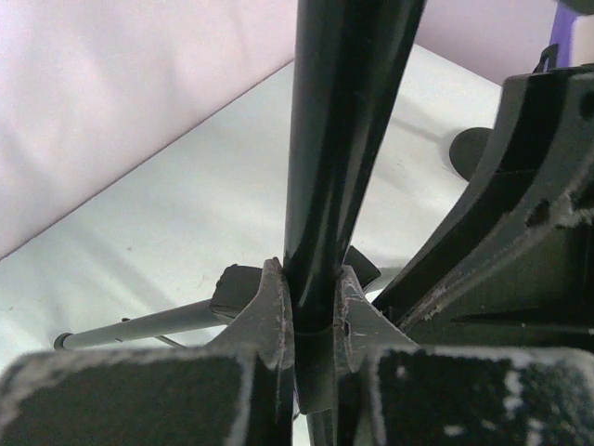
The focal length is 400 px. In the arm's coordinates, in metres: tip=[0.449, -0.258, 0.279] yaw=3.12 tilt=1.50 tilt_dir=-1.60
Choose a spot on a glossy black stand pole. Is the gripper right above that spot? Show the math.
Glossy black stand pole: pixel (354, 34)
Going straight down, the gripper lands at: (295, 410)
Error right in the picture ≈ -0.005 m, ignoring height (the point only appears right of the landing spot because of the viewpoint)
Error up in the picture ≈ -0.020 m, ignoring height (the point only appears above the landing spot because of the viewpoint)
Picture right, in the arm's axes = (cos(yaw), sin(yaw)) = (cos(3.12), sin(3.12)) = (-1.000, 0.022)
Picture up, in the arm's axes = (-sin(yaw), cos(yaw)) = (-0.022, -1.000)
Move = error right · picture right + error up · picture up = -0.005 · (-1.000, 0.022) + (-0.020) · (-0.022, -1.000) = (0.005, 0.020) m
Target = tip + move = (0.449, -0.258) + (0.005, 0.020) = (0.454, -0.238) m
Distance to move = √(0.005² + 0.020²) = 0.021 m
Lined up (within 0.02 m)? 0.021 ≥ 0.02, so no
